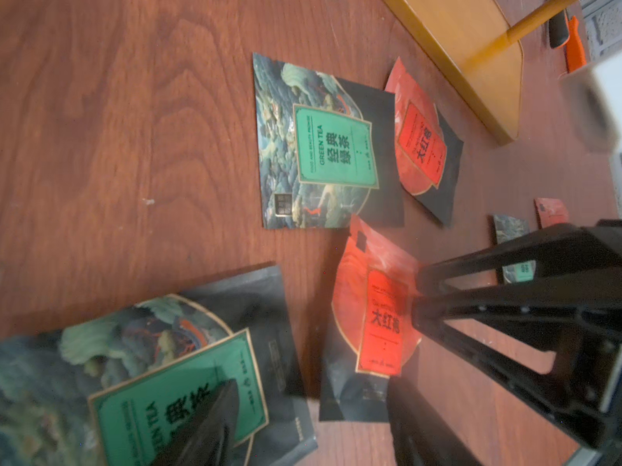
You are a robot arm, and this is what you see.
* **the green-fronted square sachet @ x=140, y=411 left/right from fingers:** left by 0.057 m
